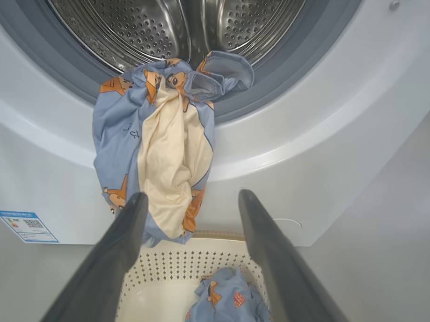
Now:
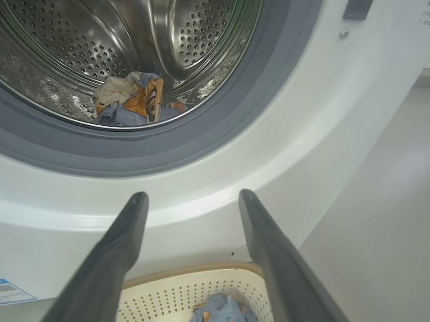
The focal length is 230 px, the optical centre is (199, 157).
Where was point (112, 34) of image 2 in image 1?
[165, 10]
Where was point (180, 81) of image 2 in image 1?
hidden
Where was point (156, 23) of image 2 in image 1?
[206, 2]
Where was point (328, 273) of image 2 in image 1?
[342, 275]
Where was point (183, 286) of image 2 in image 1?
[195, 252]
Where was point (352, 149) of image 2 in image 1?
[389, 135]
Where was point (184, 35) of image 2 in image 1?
[231, 18]
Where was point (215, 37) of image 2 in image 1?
[262, 24]
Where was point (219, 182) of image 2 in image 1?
[247, 150]
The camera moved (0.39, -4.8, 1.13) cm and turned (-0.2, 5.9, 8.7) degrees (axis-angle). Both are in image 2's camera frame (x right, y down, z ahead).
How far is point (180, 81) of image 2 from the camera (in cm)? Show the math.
Match in image 1: hidden, so can't triangulate
Estimated depth ≈ 51.8 cm
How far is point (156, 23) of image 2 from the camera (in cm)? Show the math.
Match in image 1: (206, 2)
Lens distortion: small
With the camera's turn undone = (206, 2) rotated by (0.2, -5.9, -8.7) degrees = (158, 2)
Shift in y = 2 - 23 = -21 px
Pixels from centre = 2 - 157 = -155 px
Depth = (focal length · move down - pixels from centre · move ahead) / shift = (230 · (-4.8) - (-155) · 1.13) / (-21) = (-1104 - (-175.15)) / (-21) = -928.85 / (-21) = 44.2 cm
